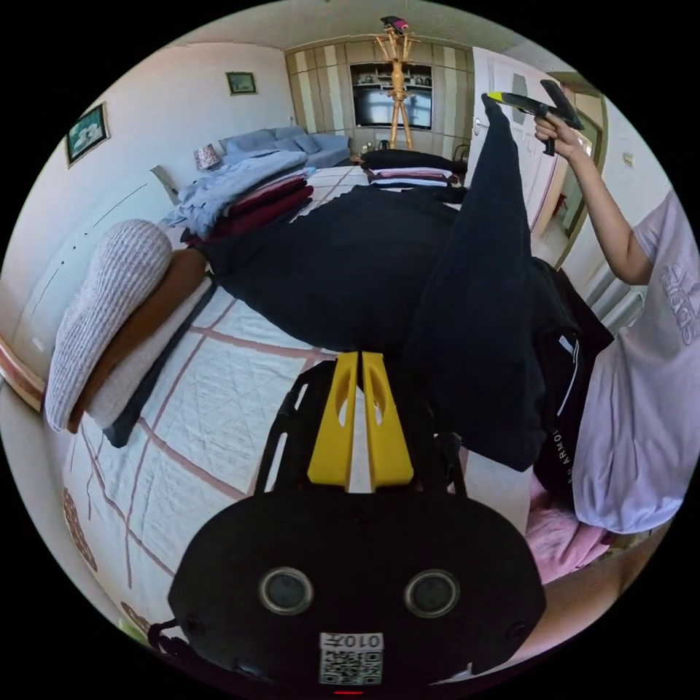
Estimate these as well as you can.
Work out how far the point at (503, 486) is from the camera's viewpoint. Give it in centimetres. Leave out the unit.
15.9

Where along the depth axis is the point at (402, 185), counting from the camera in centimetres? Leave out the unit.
56.8

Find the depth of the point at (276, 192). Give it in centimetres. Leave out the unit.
38.3

